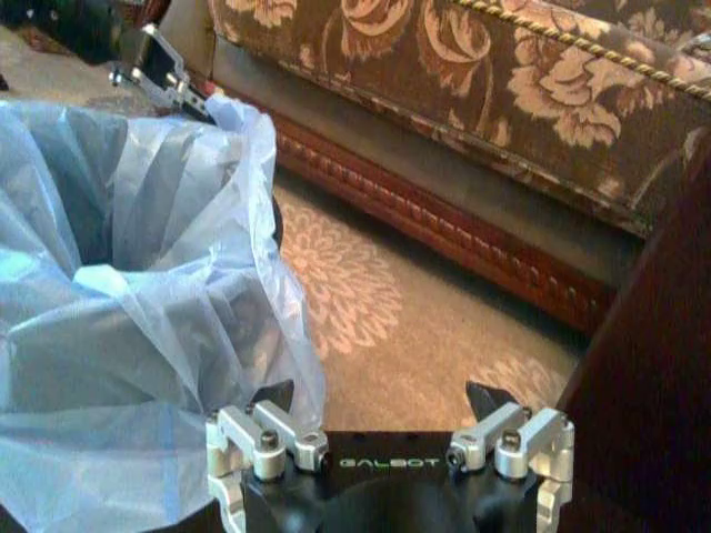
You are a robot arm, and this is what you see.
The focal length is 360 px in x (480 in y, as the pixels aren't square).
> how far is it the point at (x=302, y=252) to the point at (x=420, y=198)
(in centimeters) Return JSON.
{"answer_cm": 27.4}
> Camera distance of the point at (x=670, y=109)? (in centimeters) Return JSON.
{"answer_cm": 55.5}
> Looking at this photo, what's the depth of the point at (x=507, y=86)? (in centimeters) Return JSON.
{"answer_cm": 61.5}
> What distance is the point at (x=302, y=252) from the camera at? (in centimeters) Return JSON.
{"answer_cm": 80.0}
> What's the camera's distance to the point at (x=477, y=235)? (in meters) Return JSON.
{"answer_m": 0.772}
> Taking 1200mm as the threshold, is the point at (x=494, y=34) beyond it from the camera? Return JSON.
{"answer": false}
